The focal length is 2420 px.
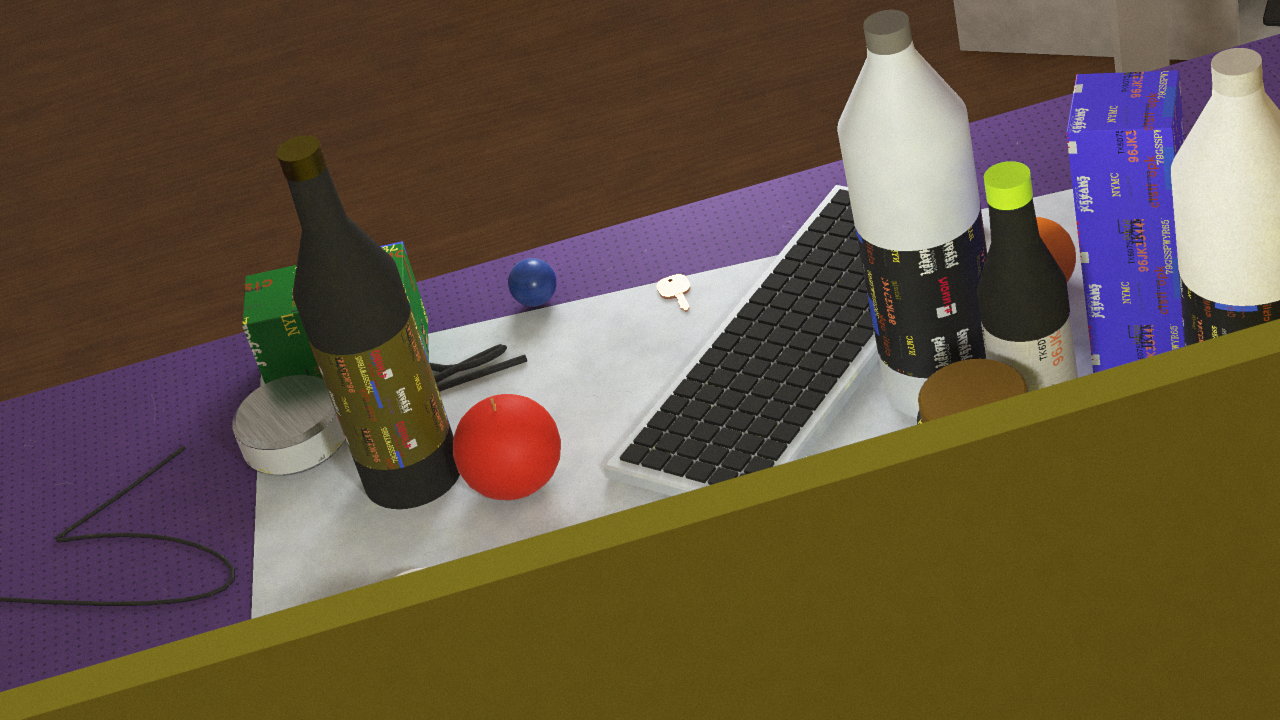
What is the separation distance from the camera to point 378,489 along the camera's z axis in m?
1.785

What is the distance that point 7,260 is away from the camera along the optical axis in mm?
3628

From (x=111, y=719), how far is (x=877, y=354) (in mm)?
901

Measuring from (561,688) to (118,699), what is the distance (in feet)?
0.619

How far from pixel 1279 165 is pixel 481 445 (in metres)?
0.590

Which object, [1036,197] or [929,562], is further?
[1036,197]

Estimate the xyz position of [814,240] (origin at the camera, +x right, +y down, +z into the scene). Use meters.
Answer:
(0.138, -0.094, 1.914)

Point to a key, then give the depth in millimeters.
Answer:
(675, 289), 1925 millimeters

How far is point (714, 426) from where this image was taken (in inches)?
69.51

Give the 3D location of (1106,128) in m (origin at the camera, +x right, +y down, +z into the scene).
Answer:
(0.310, -0.154, 1.609)

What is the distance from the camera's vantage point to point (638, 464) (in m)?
1.754

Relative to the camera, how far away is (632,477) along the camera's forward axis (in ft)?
5.744

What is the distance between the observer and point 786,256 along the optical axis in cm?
190.5

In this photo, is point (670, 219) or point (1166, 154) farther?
point (670, 219)

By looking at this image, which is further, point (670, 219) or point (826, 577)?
point (670, 219)

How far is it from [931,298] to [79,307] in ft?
6.822

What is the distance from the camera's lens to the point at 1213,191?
4.903ft

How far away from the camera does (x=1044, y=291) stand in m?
1.599
